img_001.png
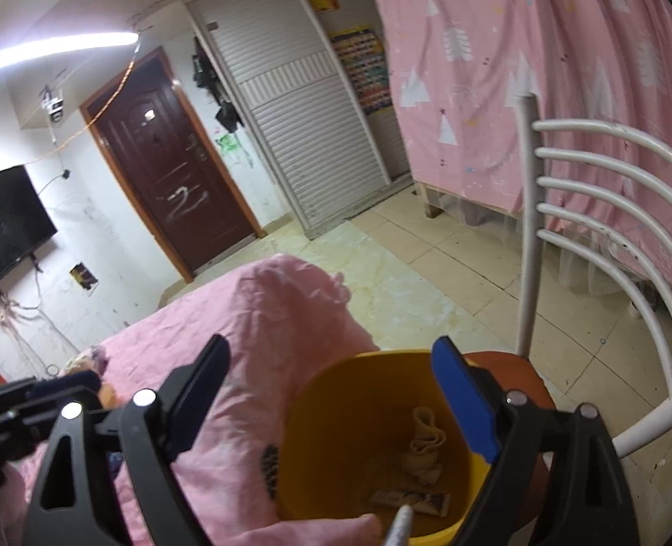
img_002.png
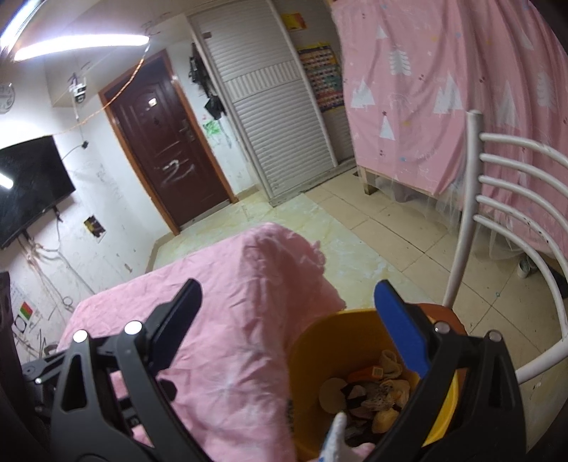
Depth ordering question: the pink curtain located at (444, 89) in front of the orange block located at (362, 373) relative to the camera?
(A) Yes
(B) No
(B) No
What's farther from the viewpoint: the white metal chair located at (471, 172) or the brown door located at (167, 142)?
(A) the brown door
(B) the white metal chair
(A) the brown door
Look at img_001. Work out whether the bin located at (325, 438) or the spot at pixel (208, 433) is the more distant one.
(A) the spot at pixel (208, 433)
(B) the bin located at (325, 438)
(B) the bin located at (325, 438)
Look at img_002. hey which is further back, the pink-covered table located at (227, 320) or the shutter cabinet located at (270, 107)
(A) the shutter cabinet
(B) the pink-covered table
(A) the shutter cabinet
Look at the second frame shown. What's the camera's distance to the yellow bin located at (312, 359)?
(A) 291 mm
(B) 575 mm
(A) 291 mm
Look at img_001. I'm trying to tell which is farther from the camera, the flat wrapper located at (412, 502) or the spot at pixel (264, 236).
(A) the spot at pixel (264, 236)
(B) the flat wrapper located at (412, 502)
(A) the spot at pixel (264, 236)
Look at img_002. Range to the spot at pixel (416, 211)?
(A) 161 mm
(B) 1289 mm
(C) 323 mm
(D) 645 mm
(B) 1289 mm
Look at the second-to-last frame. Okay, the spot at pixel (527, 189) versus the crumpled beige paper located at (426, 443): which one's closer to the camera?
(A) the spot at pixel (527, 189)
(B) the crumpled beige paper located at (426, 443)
(A) the spot at pixel (527, 189)
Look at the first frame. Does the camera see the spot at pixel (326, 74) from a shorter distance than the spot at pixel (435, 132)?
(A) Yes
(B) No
(B) No
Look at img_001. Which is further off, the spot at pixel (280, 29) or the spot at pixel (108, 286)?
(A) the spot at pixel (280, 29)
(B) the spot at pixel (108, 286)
(B) the spot at pixel (108, 286)
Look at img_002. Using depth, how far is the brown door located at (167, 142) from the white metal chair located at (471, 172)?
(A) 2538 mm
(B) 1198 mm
(A) 2538 mm
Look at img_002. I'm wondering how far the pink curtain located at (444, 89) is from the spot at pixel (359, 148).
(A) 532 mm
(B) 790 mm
(B) 790 mm
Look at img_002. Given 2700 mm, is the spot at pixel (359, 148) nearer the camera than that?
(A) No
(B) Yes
(B) Yes
